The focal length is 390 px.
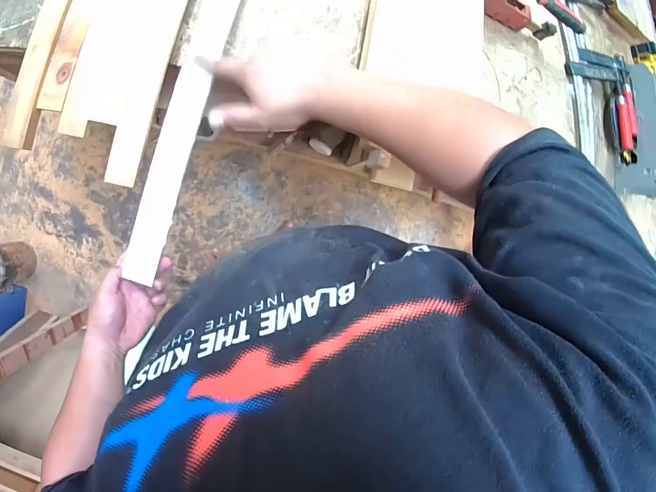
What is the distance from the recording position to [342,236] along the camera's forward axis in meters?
0.376

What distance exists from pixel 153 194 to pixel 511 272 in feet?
1.320

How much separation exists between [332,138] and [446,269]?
0.902 m

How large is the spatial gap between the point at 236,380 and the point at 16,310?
138.5 cm

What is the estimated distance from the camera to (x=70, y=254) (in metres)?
1.237

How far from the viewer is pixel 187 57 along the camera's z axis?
0.434 meters

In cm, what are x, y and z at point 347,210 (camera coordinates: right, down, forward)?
(7.2, -12.8, 144.1)

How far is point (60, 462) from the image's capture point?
31.3 centimetres

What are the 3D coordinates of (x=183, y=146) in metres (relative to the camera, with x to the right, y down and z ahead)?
(-0.173, -0.125, 0.448)

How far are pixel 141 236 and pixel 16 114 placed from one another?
253 millimetres

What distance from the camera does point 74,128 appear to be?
412mm

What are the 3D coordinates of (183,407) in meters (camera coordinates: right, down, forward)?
(-0.089, 0.105, 0.225)

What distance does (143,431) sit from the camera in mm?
215

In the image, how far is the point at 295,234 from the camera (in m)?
0.374

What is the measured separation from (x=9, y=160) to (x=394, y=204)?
1.539 metres

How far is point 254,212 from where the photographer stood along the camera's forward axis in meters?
1.382

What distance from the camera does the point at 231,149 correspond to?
52.67 inches
